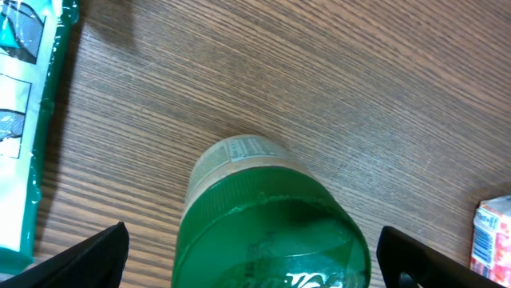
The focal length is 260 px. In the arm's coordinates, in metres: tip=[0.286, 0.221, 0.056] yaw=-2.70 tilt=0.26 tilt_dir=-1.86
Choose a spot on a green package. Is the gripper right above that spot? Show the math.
Green package: pixel (37, 21)
Spot straight below the gripper: (252, 238)
Offset right in the picture ≈ -0.088 m
Offset up in the picture ≈ 0.083 m
Picture right, in the arm's axes = (cos(yaw), sin(yaw)) = (cos(-2.70), sin(-2.70)) = (-0.904, -0.427)
Picture up, in the arm's axes = (-sin(yaw), cos(yaw)) = (0.427, -0.904)
Move = offset right * picture right + offset up * picture up = -0.088 * (-0.904, -0.427) + 0.083 * (0.427, -0.904) = (0.115, -0.037) m
Goal = tip + move = (0.286, 0.221) + (0.115, -0.037) = (0.401, 0.184) m
Distance to move = sqrt(0.115^2 + (-0.037)^2) = 0.121 m
Lined up (within 0.02 m)? 0.121 >= 0.02, so no
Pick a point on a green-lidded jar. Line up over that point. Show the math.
Green-lidded jar: pixel (270, 236)
Spot straight below the gripper: (252, 238)
Offset right in the picture ≈ 0.002 m
Offset up in the picture ≈ 0.012 m
Picture right, in the arm's axes = (cos(yaw), sin(yaw)) = (cos(-2.70), sin(-2.70)) = (-0.904, -0.427)
Picture up, in the arm's axes = (-sin(yaw), cos(yaw)) = (0.427, -0.904)
Move = offset right * picture right + offset up * picture up = 0.002 * (-0.904, -0.427) + 0.012 * (0.427, -0.904) = (0.003, -0.012) m
Goal = tip + move = (0.286, 0.221) + (0.003, -0.012) = (0.289, 0.209) m
Distance to move = sqrt(0.003^2 + (-0.012)^2) = 0.012 m
Lined up already (within 0.02 m)? 0.012 < 0.02, so yes
